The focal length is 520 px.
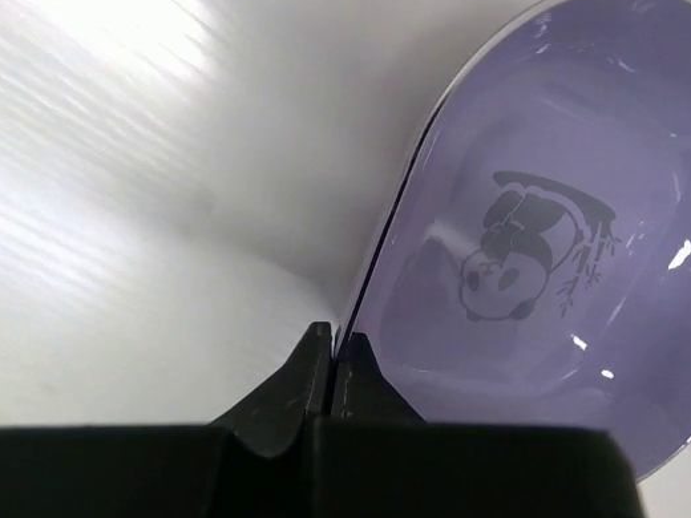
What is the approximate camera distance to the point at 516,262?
0.17 metres

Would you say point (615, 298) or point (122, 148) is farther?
point (615, 298)

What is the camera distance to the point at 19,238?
14.7cm

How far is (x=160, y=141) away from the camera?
0.466 ft

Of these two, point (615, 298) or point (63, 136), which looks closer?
point (63, 136)

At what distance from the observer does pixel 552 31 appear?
0.466ft

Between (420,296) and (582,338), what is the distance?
0.07 metres

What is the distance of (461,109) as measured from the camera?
147 millimetres

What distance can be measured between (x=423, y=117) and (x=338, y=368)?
79 millimetres

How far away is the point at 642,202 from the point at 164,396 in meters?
0.17

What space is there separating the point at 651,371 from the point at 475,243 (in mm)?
85

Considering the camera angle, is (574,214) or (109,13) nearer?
(109,13)

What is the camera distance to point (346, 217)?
6.20 inches

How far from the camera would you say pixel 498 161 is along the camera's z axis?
6.01 inches

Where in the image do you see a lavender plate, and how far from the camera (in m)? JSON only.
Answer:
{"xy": [573, 263], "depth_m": 0.169}

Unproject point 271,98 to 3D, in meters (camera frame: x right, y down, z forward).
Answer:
(-0.020, -0.043, 0.142)

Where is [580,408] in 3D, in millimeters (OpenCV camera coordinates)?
(85, 54, 185)

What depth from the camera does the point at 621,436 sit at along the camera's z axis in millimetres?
180
